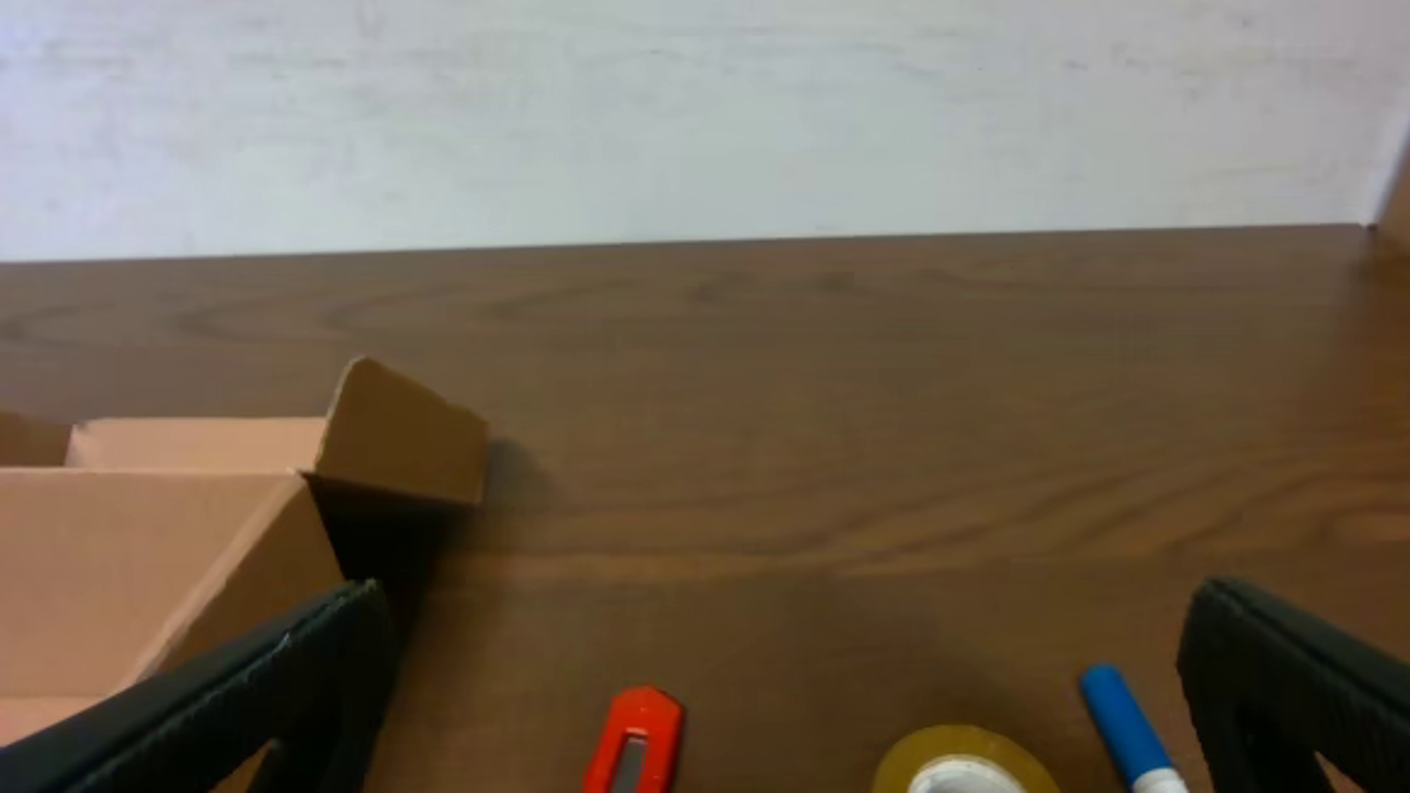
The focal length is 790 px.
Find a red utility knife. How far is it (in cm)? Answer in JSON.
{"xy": [634, 709], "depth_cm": 26.3}
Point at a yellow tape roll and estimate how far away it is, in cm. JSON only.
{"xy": [947, 757], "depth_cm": 23.8}
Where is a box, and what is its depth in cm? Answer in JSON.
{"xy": [163, 542], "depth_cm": 24.4}
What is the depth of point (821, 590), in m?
0.317
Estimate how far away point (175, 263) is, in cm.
56.6
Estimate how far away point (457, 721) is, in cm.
26.6
